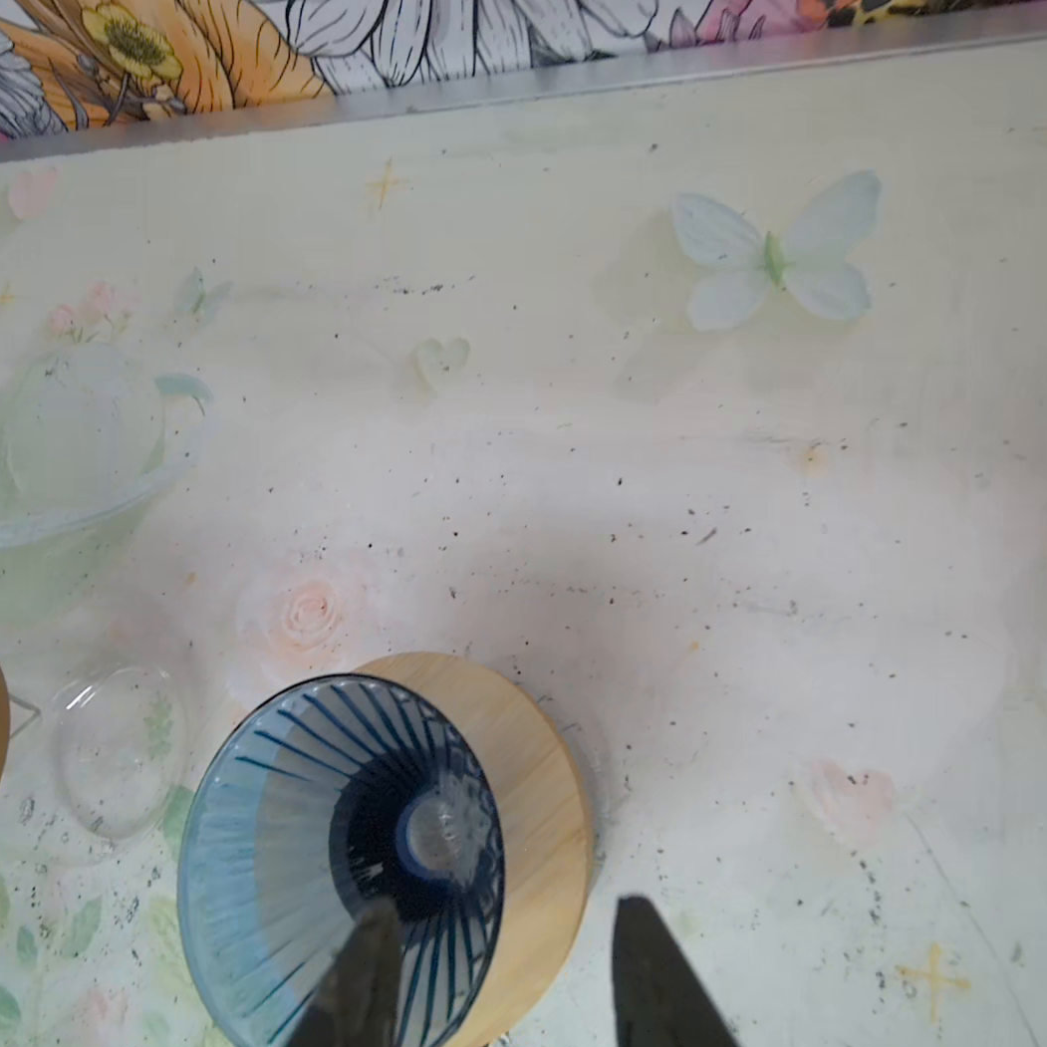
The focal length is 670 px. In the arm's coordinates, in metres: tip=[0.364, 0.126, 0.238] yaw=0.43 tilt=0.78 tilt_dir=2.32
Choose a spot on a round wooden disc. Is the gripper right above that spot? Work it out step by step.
Round wooden disc: pixel (528, 764)
Where the gripper would land: (651, 805)
Gap right in the image ≈ -0.030 m
Gap up in the image ≈ 0.019 m
Image right, in the arm's axes = (cos(yaw), sin(yaw)) = (cos(0.43), sin(0.43)) = (0.909, 0.417)
Image up, in the arm's axes = (-sin(yaw), cos(yaw)) = (-0.417, 0.909)
Move = gap right × image right + gap up × image up = -0.030 × (0.909, 0.417) + 0.019 × (-0.417, 0.909) = (-0.035, 0.005) m
Target = tip + move = (0.364, 0.126) + (-0.035, 0.005) = (0.329, 0.131) m
Length of the move = √((-0.035)² + 0.005²) = 0.035 m
Lined up (within 0.02 m)? 0.035 ≥ 0.02, so no
